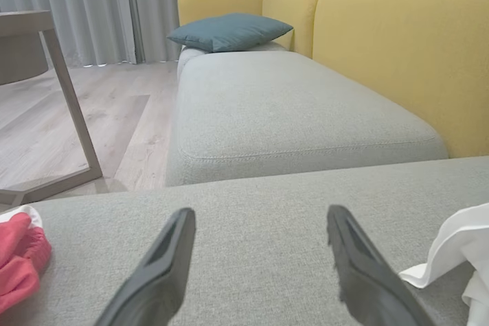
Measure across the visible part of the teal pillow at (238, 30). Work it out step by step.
True size ≈ 63.6 cm
Edge pixels: (170, 39), (290, 25)
Size in the image = √((290 - 170)² + (39 - 25)²) = 121 px
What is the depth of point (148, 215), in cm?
37.5
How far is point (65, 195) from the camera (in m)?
1.142
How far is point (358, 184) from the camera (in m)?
0.418
